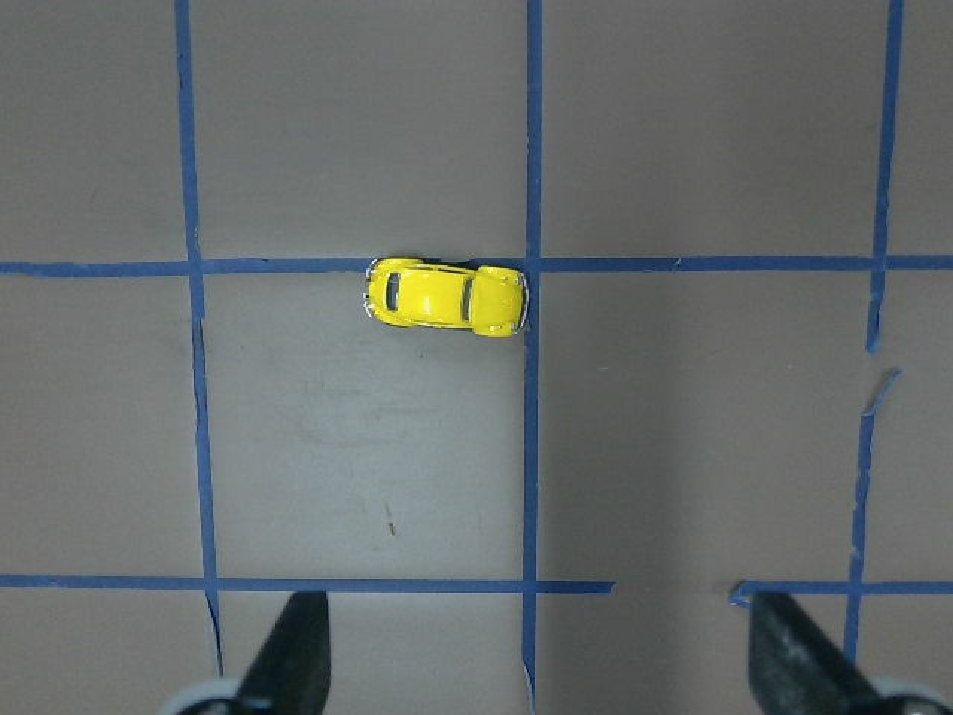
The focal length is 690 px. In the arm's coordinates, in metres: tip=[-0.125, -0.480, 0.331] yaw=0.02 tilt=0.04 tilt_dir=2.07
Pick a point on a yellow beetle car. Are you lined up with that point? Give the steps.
Yellow beetle car: at (411, 291)
Spot straight below the gripper: (509, 400)
Error right in the image ≈ -0.063 m
Error up in the image ≈ 0.080 m
Image right, in the arm's axes = (cos(yaw), sin(yaw)) = (cos(0.02), sin(0.02)) = (1.000, 0.020)
Image up, in the arm's axes = (-sin(yaw), cos(yaw)) = (-0.020, 1.000)
Move = error right × image right + error up × image up = -0.063 × (1.000, 0.020) + 0.080 × (-0.020, 1.000) = (-0.065, 0.079) m
New position = tip + move = (-0.125, -0.480) + (-0.065, 0.079) = (-0.190, -0.401) m
Length of the move = √((-0.065)² + 0.079²) = 0.102 m
Lined up (within 0.02 m)? 0.102 ≥ 0.02, so no
